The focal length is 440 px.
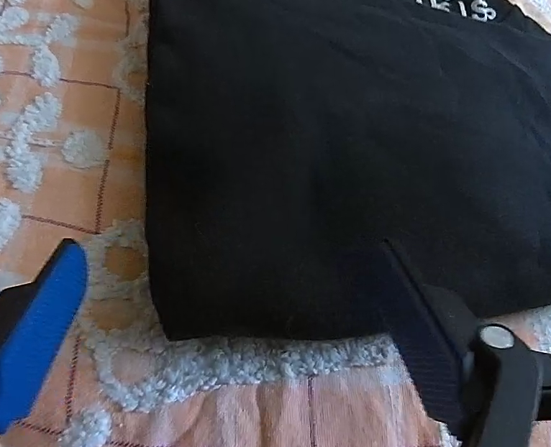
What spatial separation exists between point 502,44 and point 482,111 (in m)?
0.105

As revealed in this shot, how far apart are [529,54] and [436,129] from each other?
163 millimetres

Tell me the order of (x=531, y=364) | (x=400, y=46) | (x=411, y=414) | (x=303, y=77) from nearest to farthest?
(x=531, y=364), (x=411, y=414), (x=303, y=77), (x=400, y=46)

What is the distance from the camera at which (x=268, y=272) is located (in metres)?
0.142

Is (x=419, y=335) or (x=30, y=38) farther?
(x=30, y=38)

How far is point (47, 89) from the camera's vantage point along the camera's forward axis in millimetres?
180

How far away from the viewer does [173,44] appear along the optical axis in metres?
0.181

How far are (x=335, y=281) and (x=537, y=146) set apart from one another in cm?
14.9

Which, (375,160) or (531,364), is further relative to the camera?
(375,160)

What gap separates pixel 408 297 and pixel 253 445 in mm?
76

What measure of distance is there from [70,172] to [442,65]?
0.199 m

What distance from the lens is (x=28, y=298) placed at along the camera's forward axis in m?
0.081

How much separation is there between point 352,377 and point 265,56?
0.458 feet

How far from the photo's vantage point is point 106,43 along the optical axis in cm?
20.2

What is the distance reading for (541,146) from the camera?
21.2 centimetres

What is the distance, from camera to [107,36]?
0.671 feet

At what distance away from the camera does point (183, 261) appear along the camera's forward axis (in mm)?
137

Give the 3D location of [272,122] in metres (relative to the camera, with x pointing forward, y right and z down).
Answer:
(0.170, -0.001, -0.039)

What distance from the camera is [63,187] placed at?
0.159 m

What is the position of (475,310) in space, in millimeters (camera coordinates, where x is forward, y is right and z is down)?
(164, 80, 38)

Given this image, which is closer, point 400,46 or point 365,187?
point 365,187

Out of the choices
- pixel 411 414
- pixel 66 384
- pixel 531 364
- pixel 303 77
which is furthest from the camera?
pixel 303 77

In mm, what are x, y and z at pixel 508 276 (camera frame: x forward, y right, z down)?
(174, 101, 27)
